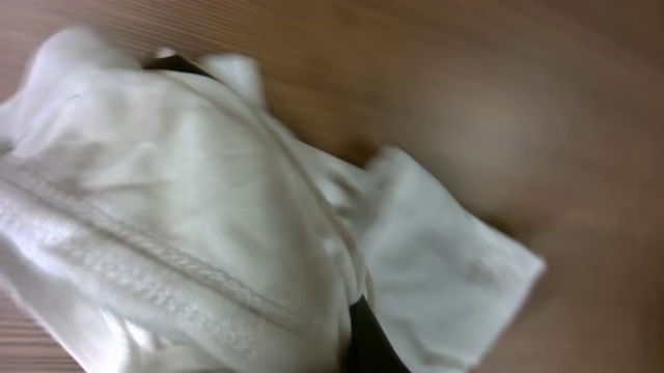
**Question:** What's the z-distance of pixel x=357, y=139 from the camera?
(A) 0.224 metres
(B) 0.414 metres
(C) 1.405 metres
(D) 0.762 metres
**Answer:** (A) 0.224 metres

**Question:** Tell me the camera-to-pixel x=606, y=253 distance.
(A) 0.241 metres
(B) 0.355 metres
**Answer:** (B) 0.355 metres

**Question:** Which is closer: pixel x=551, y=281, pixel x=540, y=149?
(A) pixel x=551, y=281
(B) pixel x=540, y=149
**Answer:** (B) pixel x=540, y=149

